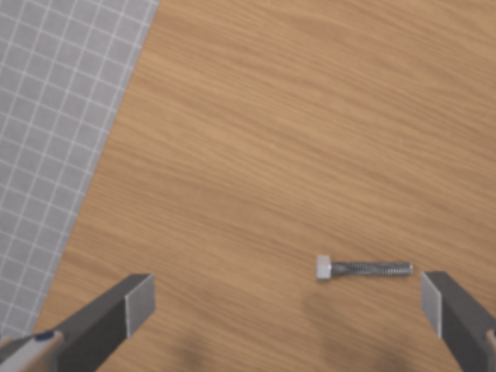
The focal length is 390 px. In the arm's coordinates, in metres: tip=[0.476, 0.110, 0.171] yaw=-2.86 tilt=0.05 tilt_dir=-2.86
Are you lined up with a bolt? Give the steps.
Bolt: at (359, 268)
Going straight down, the gripper lands at: (291, 219)
Gap right in the image ≈ 0.048 m
Gap up in the image ≈ -0.034 m
Image right, in the arm's axes = (cos(yaw), sin(yaw)) = (cos(-2.86), sin(-2.86)) = (-0.961, -0.278)
Image up, in the arm's axes = (-sin(yaw), cos(yaw)) = (0.278, -0.961)
Move = gap right × image right + gap up × image up = 0.048 × (-0.961, -0.278) + (-0.034) × (0.278, -0.961) = (-0.056, 0.019) m
Goal = tip + move = (0.476, 0.110) + (-0.056, 0.019) = (0.420, 0.129) m
Distance to move = √((-0.056)² + 0.019²) = 0.059 m
Lined up (within 0.02 m)? 0.059 ≥ 0.02, so no
